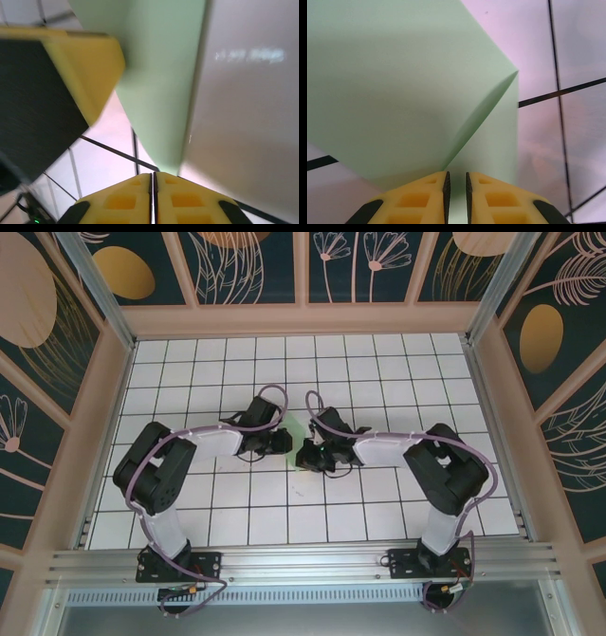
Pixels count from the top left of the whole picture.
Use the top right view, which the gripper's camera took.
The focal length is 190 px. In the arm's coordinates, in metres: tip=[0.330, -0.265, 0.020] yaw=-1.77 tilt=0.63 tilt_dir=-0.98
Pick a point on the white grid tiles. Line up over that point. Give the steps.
White grid tiles: at (582, 52)
Where the gripper would land: (450, 174)
Offset right in the picture ≈ 0.115 m
Offset up in the picture ≈ 0.082 m
Picture right, in the arm's axes = (cos(yaw), sin(yaw)) = (cos(-1.77), sin(-1.77)) = (-0.198, -0.980)
Picture up, in the arm's axes = (-sin(yaw), cos(yaw)) = (0.980, -0.198)
Move = offset right × picture right + offset up × picture up = 0.115 × (-0.198, -0.980) + 0.082 × (0.980, -0.198) = (0.058, -0.129) m
Goal = tip + move = (0.330, -0.265) + (0.058, -0.129) = (0.388, -0.394) m
Distance to move = √(0.058² + (-0.129)²) = 0.141 m
Lined up before moving (within 0.02 m)? 0.141 ≥ 0.02, so no
